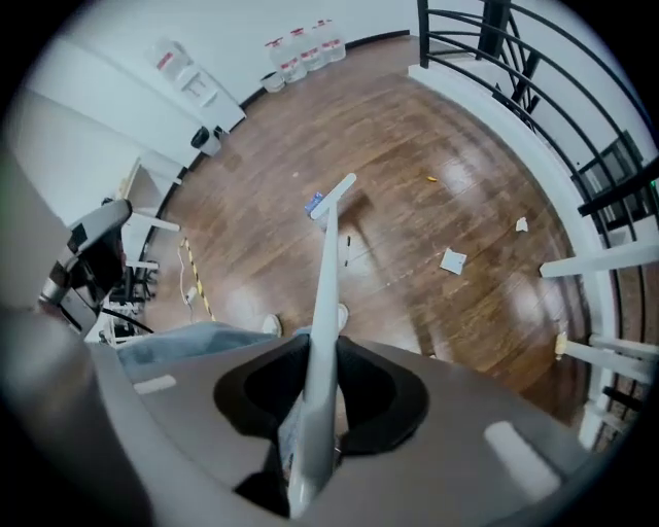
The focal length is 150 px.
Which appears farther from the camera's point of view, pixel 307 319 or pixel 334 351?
pixel 307 319

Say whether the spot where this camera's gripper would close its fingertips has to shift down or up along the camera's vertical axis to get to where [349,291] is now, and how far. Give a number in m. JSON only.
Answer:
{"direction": "down", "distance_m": 0.093}

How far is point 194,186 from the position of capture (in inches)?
56.16

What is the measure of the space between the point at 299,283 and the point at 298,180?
607 millimetres

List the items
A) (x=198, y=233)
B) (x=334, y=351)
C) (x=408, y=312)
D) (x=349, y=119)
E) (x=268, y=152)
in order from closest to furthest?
1. (x=334, y=351)
2. (x=408, y=312)
3. (x=349, y=119)
4. (x=268, y=152)
5. (x=198, y=233)

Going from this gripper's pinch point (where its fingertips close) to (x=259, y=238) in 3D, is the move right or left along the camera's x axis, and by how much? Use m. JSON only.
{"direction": "left", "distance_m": 0.400}

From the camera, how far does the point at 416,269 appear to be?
60.5 centimetres

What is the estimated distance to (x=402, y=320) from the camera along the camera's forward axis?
0.60 m

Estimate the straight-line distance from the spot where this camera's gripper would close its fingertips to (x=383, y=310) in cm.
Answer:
60.6

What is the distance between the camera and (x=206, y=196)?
1.25m

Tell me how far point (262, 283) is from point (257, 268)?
0.323 feet

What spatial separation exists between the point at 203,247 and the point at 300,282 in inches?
40.34

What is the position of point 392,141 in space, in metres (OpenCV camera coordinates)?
(0.372, -0.658, 0.703)

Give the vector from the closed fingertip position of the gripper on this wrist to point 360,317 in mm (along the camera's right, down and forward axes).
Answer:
(162, 205, 553)

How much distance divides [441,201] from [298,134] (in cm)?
103.3

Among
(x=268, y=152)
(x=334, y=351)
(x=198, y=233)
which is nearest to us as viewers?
(x=334, y=351)

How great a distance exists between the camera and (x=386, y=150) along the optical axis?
70.9 cm

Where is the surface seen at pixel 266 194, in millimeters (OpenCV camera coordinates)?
(-396, -435, 948)

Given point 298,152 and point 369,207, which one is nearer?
point 369,207

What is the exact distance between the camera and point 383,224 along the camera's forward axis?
0.68 m

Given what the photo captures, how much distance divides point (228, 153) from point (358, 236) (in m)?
1.59

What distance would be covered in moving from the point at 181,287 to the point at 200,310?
0.46m

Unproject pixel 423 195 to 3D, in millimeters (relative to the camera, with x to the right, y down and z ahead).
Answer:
(456, -302, 625)

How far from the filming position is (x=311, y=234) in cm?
79.4

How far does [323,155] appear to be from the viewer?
0.84 m

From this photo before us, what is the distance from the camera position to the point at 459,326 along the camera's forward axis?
0.51 metres

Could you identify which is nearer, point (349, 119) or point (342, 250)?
point (342, 250)
